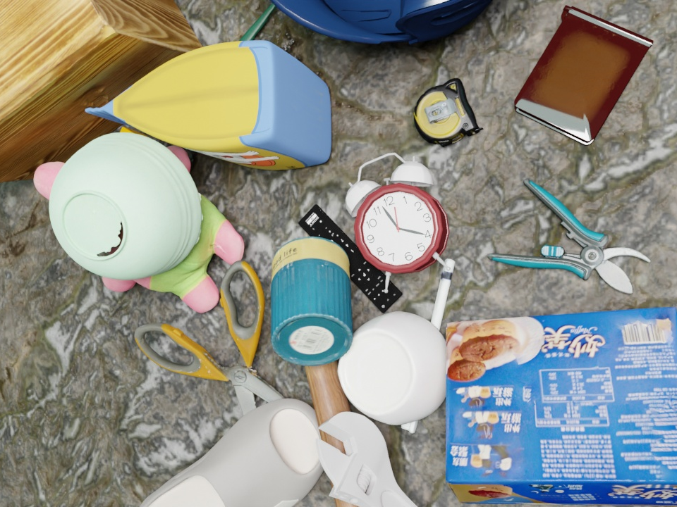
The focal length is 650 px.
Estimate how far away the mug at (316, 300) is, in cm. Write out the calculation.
Opposite edges: (309, 236), (311, 366)
Physical span across the view ≈ 13.2 cm
Span in pixels = √((311 − 309)² + (366 − 236)²) = 130 px
Depth = focal length × physical span / span in pixels = 650 × 13.2 / 130 = 66.0 cm
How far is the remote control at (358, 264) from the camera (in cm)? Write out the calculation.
Opposite edges: (306, 213), (393, 304)
Physical span across the view ≈ 13.7 cm
Span in pixels = √((393 − 306)² + (304 − 213)²) = 126 px
Depth = focal length × physical span / span in pixels = 650 × 13.7 / 126 = 70.7 cm
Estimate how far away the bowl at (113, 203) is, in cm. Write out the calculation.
Opposite edges: (48, 205), (201, 205)
Physical span across the view ≈ 14.8 cm
Span in pixels = 201 − 48 = 153 px
Depth = focal length × physical span / span in pixels = 650 × 14.8 / 153 = 62.9 cm
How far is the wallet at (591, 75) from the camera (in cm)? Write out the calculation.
Opposite edges: (609, 21), (551, 129)
Physical span across the view ≈ 12.1 cm
Span in pixels = √((609 − 551)² + (129 − 21)²) = 123 px
Depth = focal length × physical span / span in pixels = 650 × 12.1 / 123 = 63.9 cm
